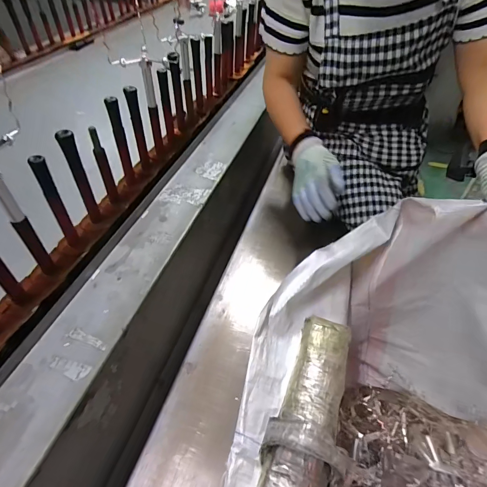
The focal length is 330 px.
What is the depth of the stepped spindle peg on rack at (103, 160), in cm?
49.0
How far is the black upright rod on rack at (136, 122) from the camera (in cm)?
55.0
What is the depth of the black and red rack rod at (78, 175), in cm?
45.3
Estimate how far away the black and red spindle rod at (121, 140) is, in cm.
51.8
